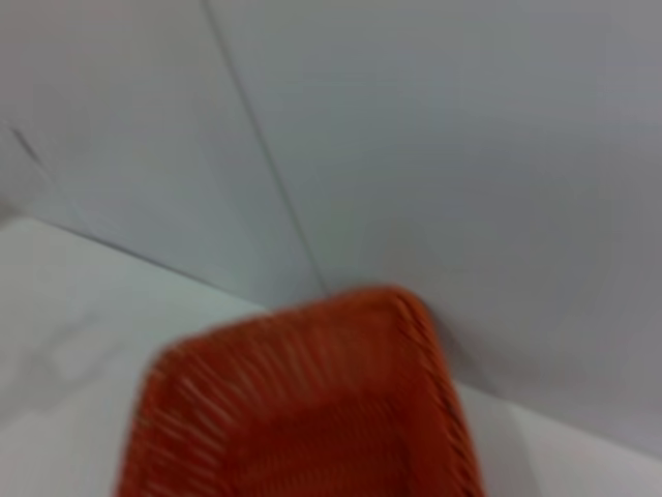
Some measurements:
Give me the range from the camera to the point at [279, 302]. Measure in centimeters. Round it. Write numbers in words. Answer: Sixty centimetres.
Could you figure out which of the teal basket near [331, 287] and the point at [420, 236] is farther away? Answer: Not in frame.
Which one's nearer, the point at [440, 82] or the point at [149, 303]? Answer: The point at [440, 82].
